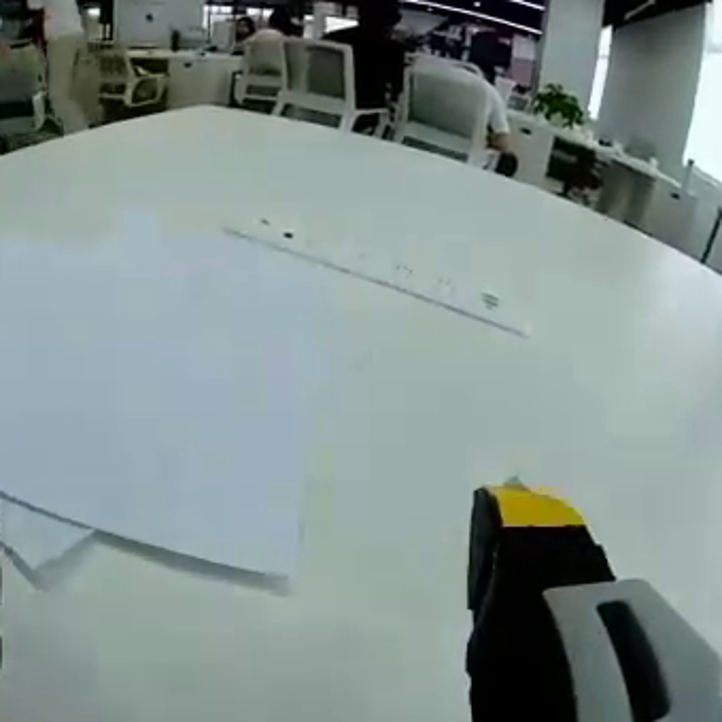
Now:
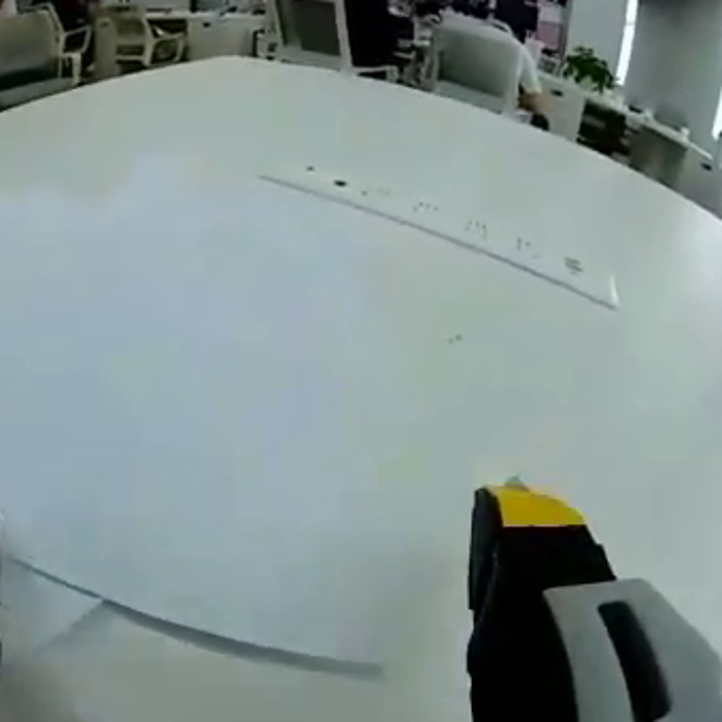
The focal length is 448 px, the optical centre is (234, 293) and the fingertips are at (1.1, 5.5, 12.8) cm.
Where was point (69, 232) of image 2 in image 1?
[73, 271]
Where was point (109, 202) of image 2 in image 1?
[105, 247]
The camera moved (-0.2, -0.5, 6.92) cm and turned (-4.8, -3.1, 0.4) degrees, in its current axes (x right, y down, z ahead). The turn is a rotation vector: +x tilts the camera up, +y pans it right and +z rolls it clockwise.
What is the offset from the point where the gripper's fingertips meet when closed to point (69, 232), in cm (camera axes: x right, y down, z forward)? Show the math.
In image 1: (73, 271)
Lens distortion: small
Without the rotation = (73, 271) rotated by (4.8, 3.1, -0.4) degrees = (99, 235)
Parallax in x = 99 - 69 = 30 px
Pixels from centre = 99 - 234 = -135 px
Depth = (focal length · move right - pixels from centre · move ahead) / parallax = (448 · (-0.2) - (-135) · 6.92) / 30 = (-89.6 - (-934.2)) / 30 = 844.6 / 30 = 28.2 cm
Right of the camera ≈ -11.0 cm
Down from the camera ≈ -4.0 cm
Offset = (right, down, depth) - fingertips = (-11.0, -4.0, 28.2) - (1.1, 5.5, 12.8) = (-12.1, -9.5, 15.4) cm
Is that point where the fingertips would close? no
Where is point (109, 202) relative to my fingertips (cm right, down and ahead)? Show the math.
In image 1: (105, 247)
Lens distortion: small
Without the rotation = (105, 247) rotated by (4.8, 3.1, -0.4) degrees = (129, 210)
Parallax in x = 129 - 109 = 20 px
Pixels from centre = 129 - 234 = -105 px
Depth = (focal length · move right - pixels from centre · move ahead) / parallax = (448 · (-0.2) - (-105) · 6.92) / 20 = (-89.6 - (-726.6)) / 20 = 637 / 20 = 31.9 cm
Right of the camera ≈ -9.3 cm
Down from the camera ≈ -6.7 cm
Offset = (right, down, depth) - fingertips = (-9.3, -6.7, 31.9) - (1.1, 5.5, 12.8) = (-10.4, -12.2, 19.1) cm
Is that point where the fingertips would close? no
